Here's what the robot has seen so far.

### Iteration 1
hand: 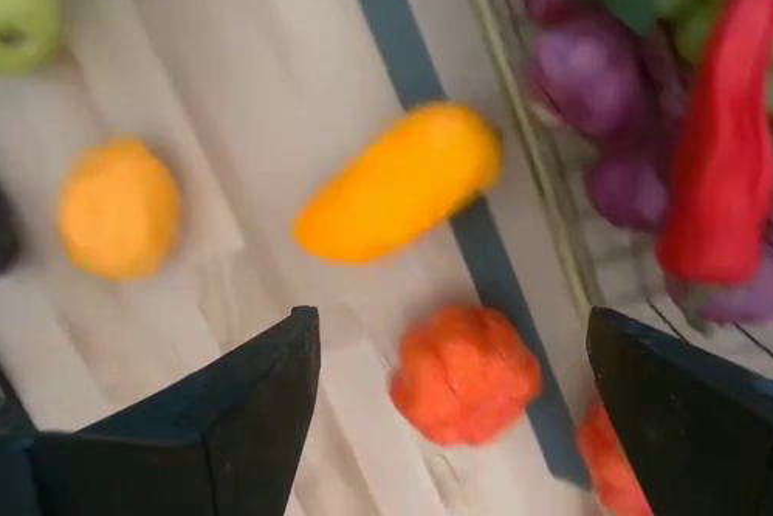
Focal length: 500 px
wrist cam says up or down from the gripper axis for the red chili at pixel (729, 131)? up
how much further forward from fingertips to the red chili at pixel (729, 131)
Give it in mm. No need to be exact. 74

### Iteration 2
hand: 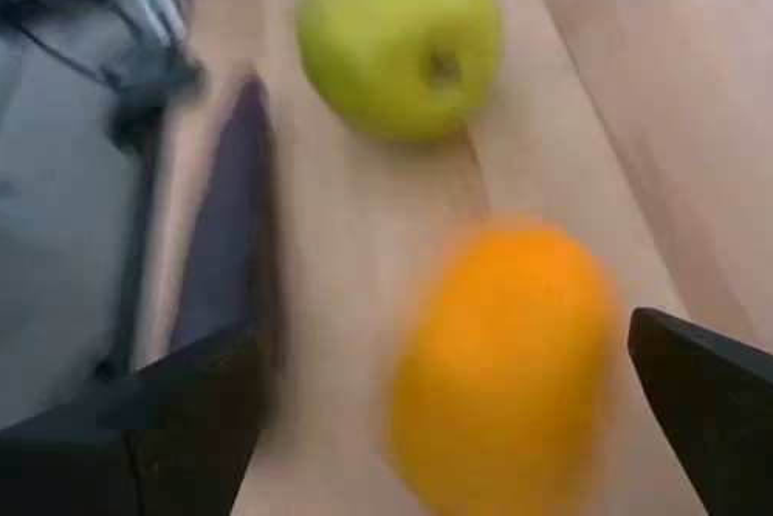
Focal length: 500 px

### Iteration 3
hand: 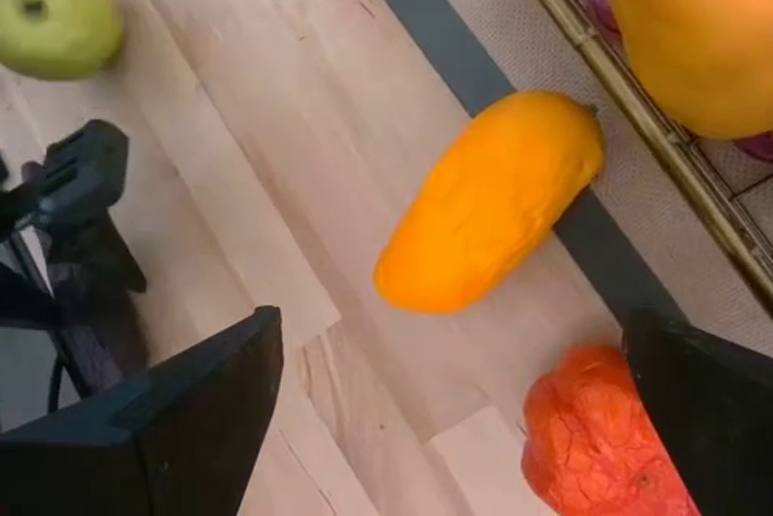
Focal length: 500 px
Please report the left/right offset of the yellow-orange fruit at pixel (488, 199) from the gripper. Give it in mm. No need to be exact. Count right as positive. 19

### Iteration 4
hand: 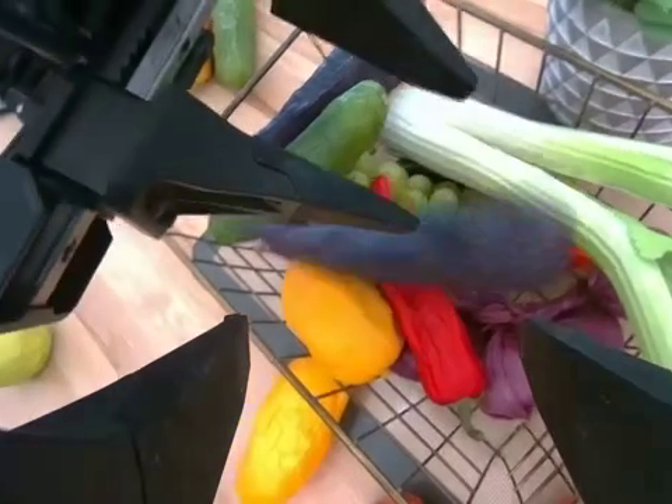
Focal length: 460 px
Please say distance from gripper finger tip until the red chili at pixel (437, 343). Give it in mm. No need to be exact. 131
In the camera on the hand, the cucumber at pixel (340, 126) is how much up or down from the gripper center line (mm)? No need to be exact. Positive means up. 35
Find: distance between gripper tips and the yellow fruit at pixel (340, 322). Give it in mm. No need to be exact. 127

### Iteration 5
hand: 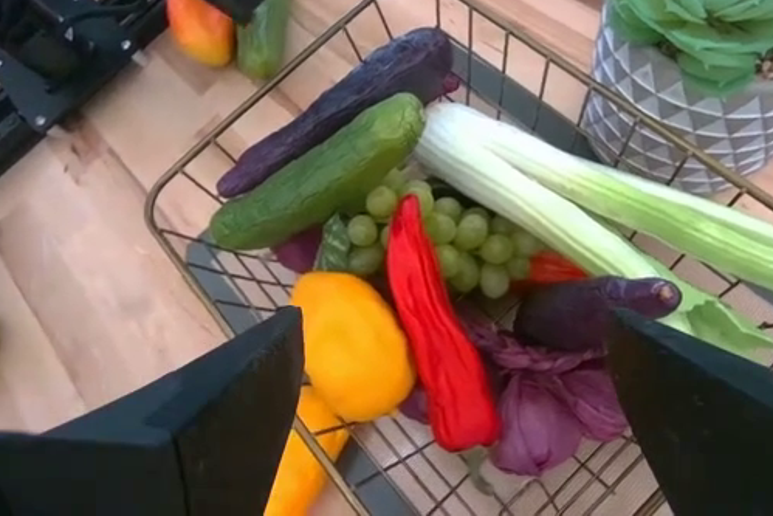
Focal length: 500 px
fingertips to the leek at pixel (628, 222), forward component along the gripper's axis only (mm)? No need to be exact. 121
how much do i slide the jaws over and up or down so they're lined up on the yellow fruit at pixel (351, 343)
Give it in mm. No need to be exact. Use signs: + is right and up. [-39, -70]
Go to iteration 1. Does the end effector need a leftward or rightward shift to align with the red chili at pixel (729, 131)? right
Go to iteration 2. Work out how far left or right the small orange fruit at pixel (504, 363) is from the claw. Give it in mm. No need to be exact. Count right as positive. 9
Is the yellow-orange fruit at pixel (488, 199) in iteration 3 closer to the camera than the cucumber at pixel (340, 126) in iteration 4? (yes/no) yes
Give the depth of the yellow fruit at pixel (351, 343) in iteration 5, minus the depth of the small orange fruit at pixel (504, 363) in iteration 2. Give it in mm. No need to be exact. 129
